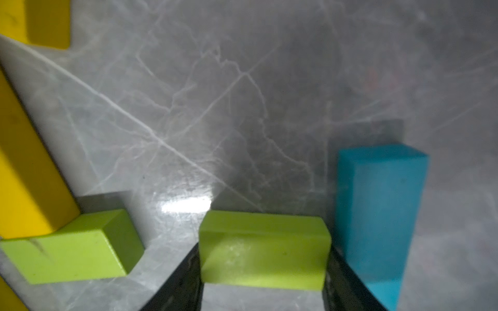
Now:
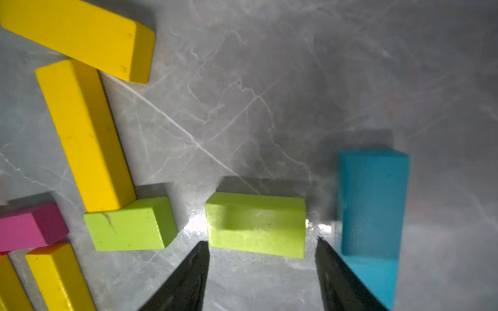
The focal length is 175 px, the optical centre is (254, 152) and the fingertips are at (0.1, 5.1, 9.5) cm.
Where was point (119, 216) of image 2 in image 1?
[54, 242]
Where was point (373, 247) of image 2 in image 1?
[379, 263]
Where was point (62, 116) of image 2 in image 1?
out of view
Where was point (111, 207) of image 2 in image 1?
[39, 232]
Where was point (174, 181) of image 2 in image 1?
[133, 189]
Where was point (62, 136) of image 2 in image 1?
out of view
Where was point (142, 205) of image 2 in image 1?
[87, 226]
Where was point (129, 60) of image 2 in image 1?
[21, 5]
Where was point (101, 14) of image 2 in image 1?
out of view
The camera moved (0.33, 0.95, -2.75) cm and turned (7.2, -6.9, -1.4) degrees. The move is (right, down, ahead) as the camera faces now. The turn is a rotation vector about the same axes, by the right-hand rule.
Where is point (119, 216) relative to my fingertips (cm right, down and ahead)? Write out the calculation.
Same point in image 1: (54, 242)
Lens distortion: small
Corrected for the turn = (54, 242) rotated by (-7.2, 6.9, 1.4) degrees = (84, 254)
Disparity in y = 254 - 216 = 38 px
Pixels from centre = 254 - 152 = 102 px
Depth = (focal length × move down - pixels from centre × move ahead) / disparity = (175 × 0.95 - 102 × (-2.75)) / 38 = (166.25 - (-280.5)) / 38 = 446.75 / 38 = 11.8 cm
Right of the camera ≈ -9.2 cm
Down from the camera ≈ 4.0 cm
Offset = (right, down, depth) - fingertips = (-9.2, 4.0, 11.8) - (0.1, 5.1, 9.5) = (-9.3, -1.1, 2.3) cm
Between the fingers? no
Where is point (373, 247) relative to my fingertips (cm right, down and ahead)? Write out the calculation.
Same point in image 1: (379, 263)
Lens distortion: small
Corrected for the turn = (379, 263) rotated by (-7.2, 6.9, 1.4) degrees = (426, 316)
Disparity in y = 316 - 247 = 69 px
Pixels from centre = 316 - 152 = 164 px
Depth = (focal length × move down - pixels from centre × move ahead) / disparity = (175 × 0.95 - 164 × (-2.75)) / 69 = (166.25 - (-451)) / 69 = 617.25 / 69 = 8.9 cm
Right of the camera ≈ 6.1 cm
Down from the camera ≈ 4.5 cm
Offset = (right, down, depth) - fingertips = (6.1, 4.5, 8.9) - (0.1, 5.1, 9.5) = (6.0, -0.6, -0.6) cm
Between the fingers? no
